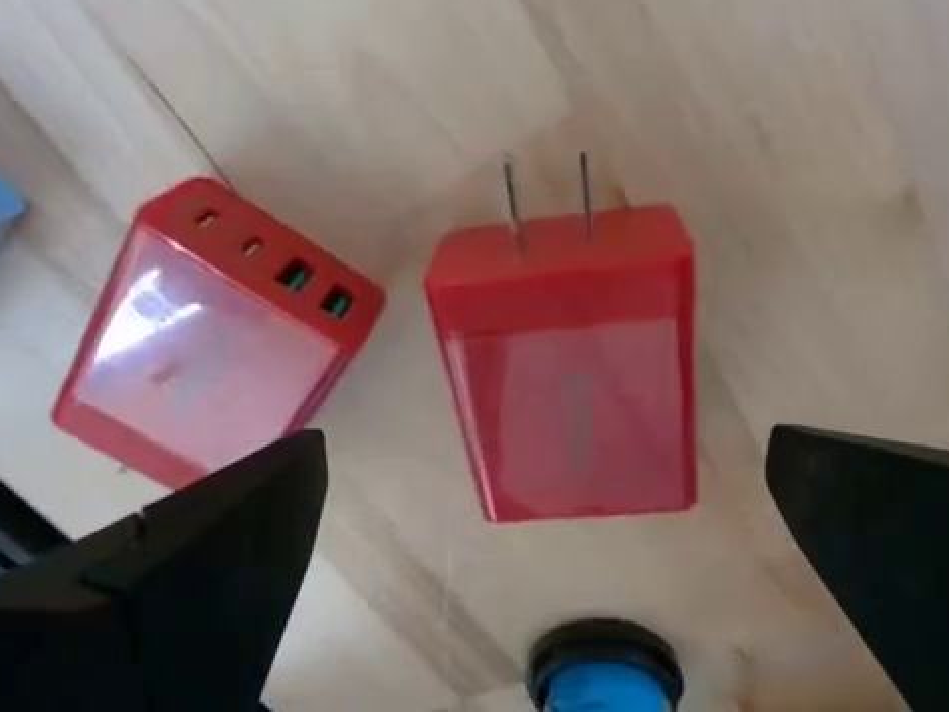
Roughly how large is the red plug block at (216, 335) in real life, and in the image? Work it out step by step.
Actual span ~ 5.8 cm
Edge pixels: (139, 469), (282, 224)
Apparent span = sqrt((282 - 139)**2 + (469 - 224)**2) = 284 px
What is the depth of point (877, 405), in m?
0.144
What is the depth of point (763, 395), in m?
0.146
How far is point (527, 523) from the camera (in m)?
0.172
